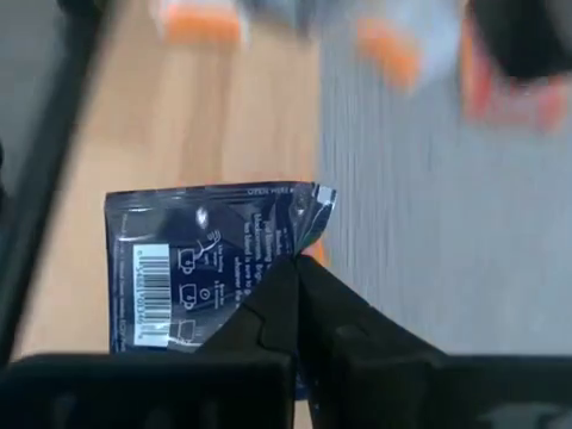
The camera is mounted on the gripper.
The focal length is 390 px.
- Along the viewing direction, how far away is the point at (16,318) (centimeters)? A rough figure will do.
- 18 cm
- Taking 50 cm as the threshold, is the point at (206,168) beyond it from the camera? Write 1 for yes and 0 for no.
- 0
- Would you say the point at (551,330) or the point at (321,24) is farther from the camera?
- the point at (321,24)
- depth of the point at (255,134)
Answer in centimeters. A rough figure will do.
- 24 cm
